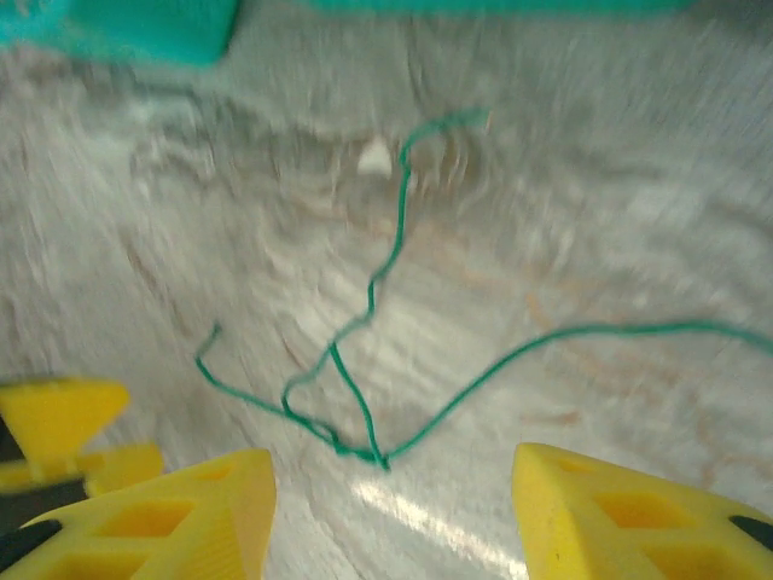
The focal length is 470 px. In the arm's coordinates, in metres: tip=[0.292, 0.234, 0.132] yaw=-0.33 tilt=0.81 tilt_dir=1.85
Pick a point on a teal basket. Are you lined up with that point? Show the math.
Teal basket: pixel (167, 30)
Where the gripper would land if lowered straight down: (537, 423)
Error right in the image: about -0.177 m
Error up in the image: about 0.216 m
Image right, in the arm's axes = (cos(yaw), sin(yaw)) = (cos(-0.33), sin(-0.33)) = (0.946, -0.324)
Image up, in the arm's axes = (-sin(yaw), cos(yaw)) = (0.324, 0.946)
Move = error right * image right + error up * image up = -0.177 * (0.946, -0.324) + 0.216 * (0.324, 0.946) = (-0.097, 0.262) m
Target = tip + move = (0.292, 0.234) + (-0.097, 0.262) = (0.195, 0.496) m
Distance to move = sqrt((-0.097)^2 + 0.262^2) = 0.279 m
Lined up (within 0.02 m)? 0.279 >= 0.02, so no
